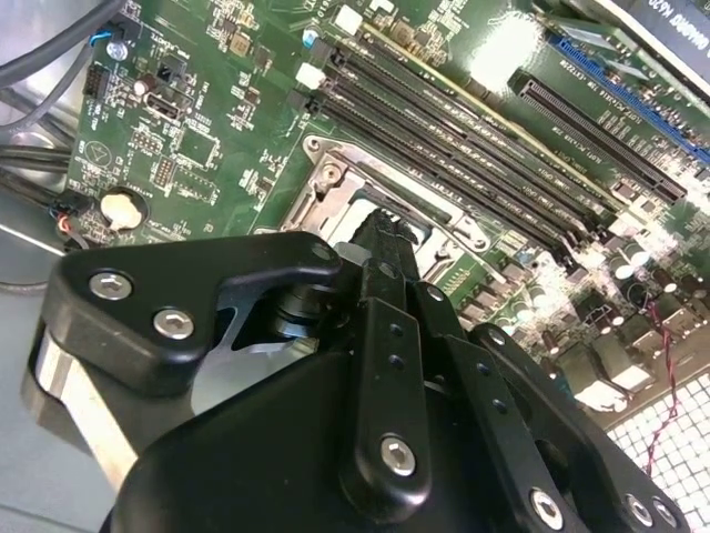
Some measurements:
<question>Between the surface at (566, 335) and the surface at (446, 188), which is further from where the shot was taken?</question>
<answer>the surface at (566, 335)</answer>
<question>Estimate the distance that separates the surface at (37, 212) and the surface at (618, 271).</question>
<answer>about 0.305 metres</answer>
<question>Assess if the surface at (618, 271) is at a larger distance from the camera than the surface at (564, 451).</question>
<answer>yes</answer>
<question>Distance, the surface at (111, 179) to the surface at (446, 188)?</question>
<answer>about 0.160 metres</answer>
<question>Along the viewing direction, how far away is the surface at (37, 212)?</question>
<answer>about 0.238 metres</answer>
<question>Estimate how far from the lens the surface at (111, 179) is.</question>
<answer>about 0.212 metres</answer>
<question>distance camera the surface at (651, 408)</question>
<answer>about 0.223 metres</answer>
